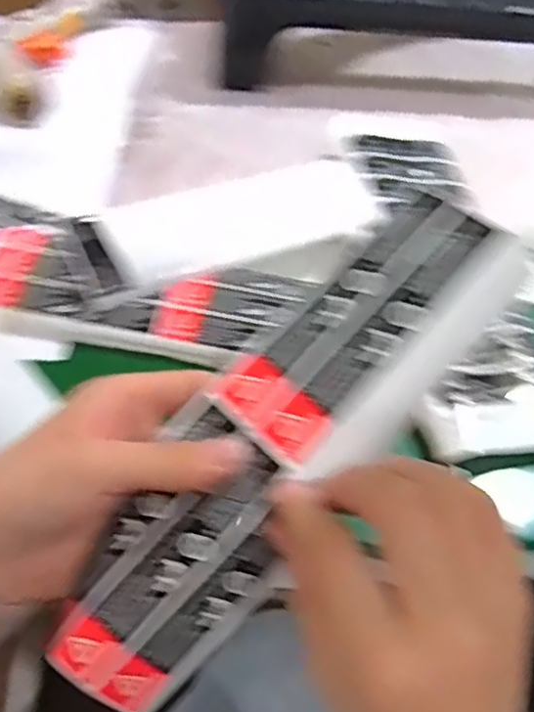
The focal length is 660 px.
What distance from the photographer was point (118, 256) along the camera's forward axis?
1.441 ft

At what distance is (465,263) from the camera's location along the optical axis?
0.860 feet

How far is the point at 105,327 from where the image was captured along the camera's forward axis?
0.436m

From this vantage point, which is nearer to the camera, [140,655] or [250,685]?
[140,655]

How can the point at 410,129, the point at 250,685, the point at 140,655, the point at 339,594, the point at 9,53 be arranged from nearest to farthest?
the point at 339,594
the point at 140,655
the point at 250,685
the point at 410,129
the point at 9,53

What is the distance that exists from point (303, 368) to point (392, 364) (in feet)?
0.114

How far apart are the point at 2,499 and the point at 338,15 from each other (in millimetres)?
528

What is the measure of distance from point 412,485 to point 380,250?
0.105 m

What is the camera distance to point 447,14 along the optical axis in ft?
2.014

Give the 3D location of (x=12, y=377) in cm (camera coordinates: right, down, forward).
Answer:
(-16.2, 1.6, 42.6)

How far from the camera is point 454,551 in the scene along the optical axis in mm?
204

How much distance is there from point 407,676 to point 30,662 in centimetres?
92.6

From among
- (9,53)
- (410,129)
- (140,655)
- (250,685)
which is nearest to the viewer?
(140,655)

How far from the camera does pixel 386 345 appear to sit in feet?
0.856

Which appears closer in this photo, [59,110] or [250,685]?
[250,685]

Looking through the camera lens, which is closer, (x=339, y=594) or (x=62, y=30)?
(x=339, y=594)

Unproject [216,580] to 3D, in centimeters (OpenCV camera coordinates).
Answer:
(-2.0, 9.0, 25.3)

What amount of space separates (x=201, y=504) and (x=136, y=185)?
1.072 ft

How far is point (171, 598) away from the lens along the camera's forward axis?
25.3cm

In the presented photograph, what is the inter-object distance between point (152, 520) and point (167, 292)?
21.2cm

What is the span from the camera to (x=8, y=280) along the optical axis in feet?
1.491

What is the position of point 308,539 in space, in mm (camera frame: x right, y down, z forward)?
(15, 67, 233)

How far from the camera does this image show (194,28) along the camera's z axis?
728 mm
